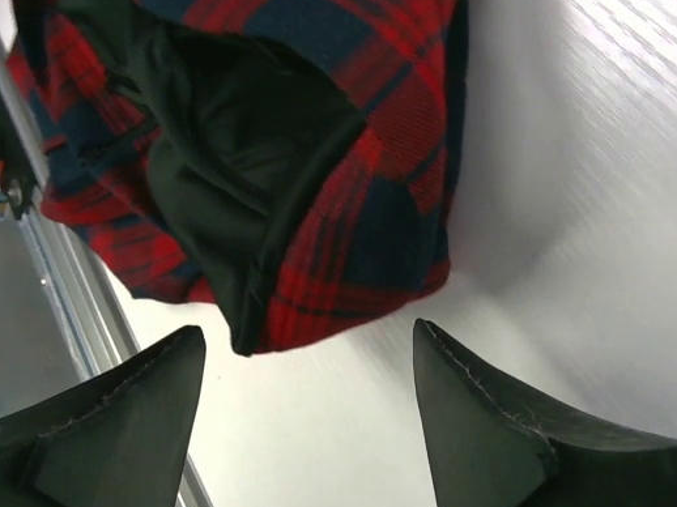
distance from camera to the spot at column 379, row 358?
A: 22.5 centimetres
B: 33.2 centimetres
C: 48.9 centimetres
A: 22.5 centimetres

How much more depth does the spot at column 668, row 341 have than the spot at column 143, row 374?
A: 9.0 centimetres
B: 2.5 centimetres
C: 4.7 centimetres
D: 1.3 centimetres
C: 4.7 centimetres

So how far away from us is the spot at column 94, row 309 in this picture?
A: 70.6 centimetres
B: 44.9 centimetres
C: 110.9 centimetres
B: 44.9 centimetres

